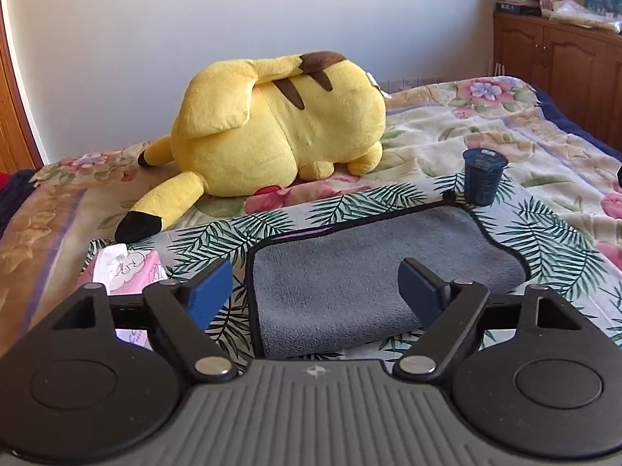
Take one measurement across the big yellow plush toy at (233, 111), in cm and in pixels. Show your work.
Actual span ~ 22.3 cm
Edges: (219, 61), (256, 192)
Span in the image = sqrt((256 - 219)**2 + (192 - 61)**2) = 136 px
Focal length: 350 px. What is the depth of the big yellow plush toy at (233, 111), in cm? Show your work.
Distance from the camera = focal length * actual span / span in the image = 350 * 22.3 / 136 = 57.4 cm
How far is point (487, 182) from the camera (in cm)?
43.1
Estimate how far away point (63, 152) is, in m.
1.41
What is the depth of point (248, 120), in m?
0.51
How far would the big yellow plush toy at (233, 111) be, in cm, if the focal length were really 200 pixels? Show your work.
Distance from the camera = focal length * actual span / span in the image = 200 * 22.3 / 136 = 32.8 cm
